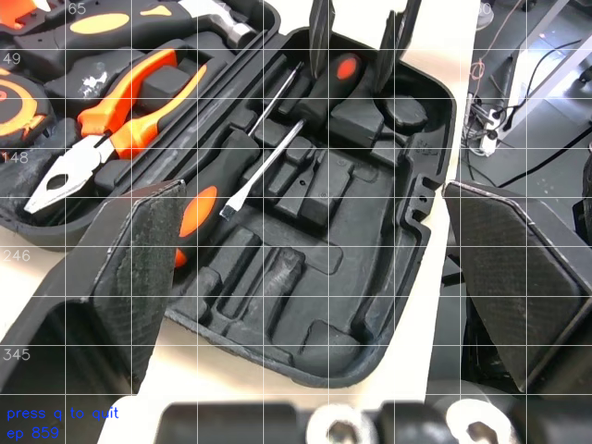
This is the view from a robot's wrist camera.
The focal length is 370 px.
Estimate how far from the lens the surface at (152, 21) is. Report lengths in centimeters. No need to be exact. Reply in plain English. The surface at (152, 21) has a depth from the camera of 25 cm.
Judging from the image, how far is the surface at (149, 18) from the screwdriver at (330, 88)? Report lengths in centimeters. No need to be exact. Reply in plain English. From the surface at (149, 18) to the screwdriver at (330, 88) it is 14 cm.
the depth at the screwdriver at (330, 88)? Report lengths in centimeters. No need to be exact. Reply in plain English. The screwdriver at (330, 88) is at a depth of 26 cm.
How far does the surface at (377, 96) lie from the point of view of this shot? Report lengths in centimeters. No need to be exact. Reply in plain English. Relative to the camera, the surface at (377, 96) sits at a depth of 28 cm.
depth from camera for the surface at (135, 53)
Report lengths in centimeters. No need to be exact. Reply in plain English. Seen from the camera, the surface at (135, 53) lies at a depth of 24 cm.
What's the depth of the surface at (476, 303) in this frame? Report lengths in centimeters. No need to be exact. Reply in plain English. The surface at (476, 303) has a depth from the camera of 8 cm.
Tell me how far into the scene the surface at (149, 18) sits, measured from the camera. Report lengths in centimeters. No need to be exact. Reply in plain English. Seen from the camera, the surface at (149, 18) lies at a depth of 25 cm.
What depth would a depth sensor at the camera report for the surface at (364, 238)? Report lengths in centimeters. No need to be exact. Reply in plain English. The camera is separated from the surface at (364, 238) by 23 cm.
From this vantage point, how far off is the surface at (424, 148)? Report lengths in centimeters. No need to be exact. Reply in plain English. The range from the camera to the surface at (424, 148) is 25 cm.
